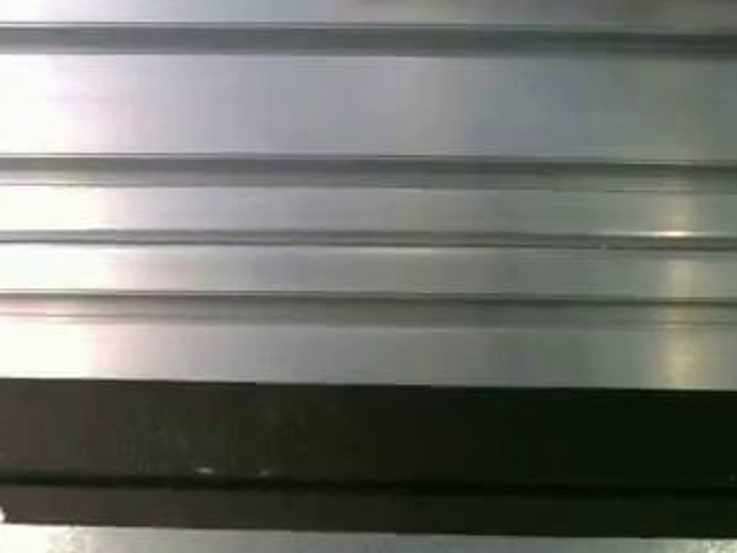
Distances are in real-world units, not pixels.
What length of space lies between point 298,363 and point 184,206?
2.25 inches

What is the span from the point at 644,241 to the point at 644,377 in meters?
0.04

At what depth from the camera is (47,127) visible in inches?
10.20

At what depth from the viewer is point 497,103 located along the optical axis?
26.0 cm

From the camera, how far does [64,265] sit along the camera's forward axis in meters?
0.26

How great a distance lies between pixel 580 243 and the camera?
0.26m

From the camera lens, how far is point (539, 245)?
0.843 ft

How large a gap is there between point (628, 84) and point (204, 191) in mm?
128

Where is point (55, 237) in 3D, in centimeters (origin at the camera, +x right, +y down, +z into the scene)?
(-9.2, -1.1, 25.6)

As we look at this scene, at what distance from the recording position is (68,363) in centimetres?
25.0

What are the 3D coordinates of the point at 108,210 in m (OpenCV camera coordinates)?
(-0.076, -0.019, 0.257)

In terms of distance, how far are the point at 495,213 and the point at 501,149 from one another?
0.02 metres

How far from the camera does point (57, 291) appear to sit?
0.835 feet

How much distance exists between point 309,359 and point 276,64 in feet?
0.28

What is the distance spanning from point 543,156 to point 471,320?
52 millimetres

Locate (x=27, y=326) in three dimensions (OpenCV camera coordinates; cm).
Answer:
(-10.0, 1.5, 25.2)

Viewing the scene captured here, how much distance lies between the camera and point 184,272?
255 mm

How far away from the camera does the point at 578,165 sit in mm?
258
